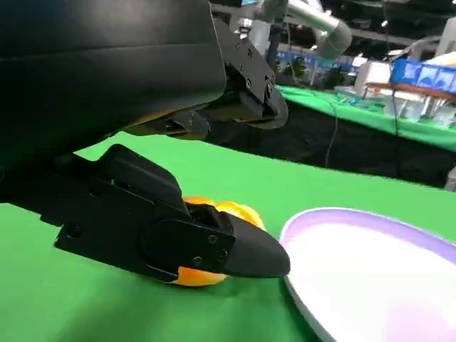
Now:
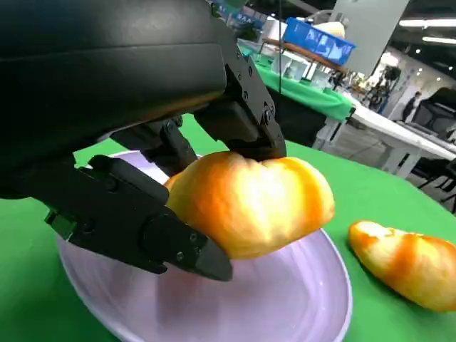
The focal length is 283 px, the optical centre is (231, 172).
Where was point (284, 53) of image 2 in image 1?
[395, 94]
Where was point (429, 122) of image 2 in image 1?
out of view
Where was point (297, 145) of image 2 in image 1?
[437, 190]
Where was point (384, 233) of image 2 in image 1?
out of view
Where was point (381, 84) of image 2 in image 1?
out of view
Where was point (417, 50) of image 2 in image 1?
out of view
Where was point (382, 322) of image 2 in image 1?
out of view
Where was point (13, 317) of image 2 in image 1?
out of view
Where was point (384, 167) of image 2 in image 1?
out of view
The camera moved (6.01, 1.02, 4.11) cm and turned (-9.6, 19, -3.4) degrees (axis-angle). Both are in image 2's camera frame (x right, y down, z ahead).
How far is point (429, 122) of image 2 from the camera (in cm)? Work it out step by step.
In image 1: out of view, so can't triangulate
Depth by eye: about 280.9 cm
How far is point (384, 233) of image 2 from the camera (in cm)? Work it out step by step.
In image 1: out of view, so can't triangulate
Depth by eye: about 25.1 cm
